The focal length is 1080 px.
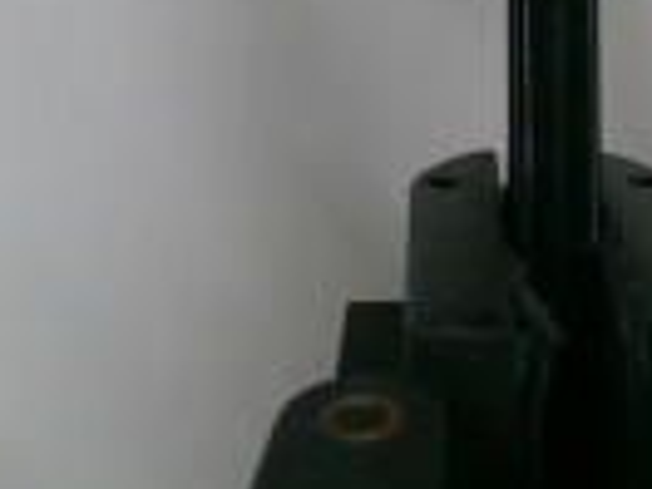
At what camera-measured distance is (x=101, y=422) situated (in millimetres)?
176

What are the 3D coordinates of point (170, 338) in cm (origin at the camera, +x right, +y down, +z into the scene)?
(-2.4, 1.5, 17.7)

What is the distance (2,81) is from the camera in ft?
0.570

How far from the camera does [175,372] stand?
17.7 centimetres

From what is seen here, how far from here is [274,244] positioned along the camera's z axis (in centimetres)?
17.8

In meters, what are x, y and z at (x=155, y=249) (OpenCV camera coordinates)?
(-0.027, 0.000, 0.176)

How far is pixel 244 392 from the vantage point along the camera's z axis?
0.583 ft

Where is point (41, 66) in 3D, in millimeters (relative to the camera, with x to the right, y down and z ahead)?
(-44, -28, 174)

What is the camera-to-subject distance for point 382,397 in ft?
0.241

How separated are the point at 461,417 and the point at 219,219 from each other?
0.105 m

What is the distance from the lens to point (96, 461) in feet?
0.579

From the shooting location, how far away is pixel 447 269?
0.285 ft

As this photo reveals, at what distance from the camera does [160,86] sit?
175mm
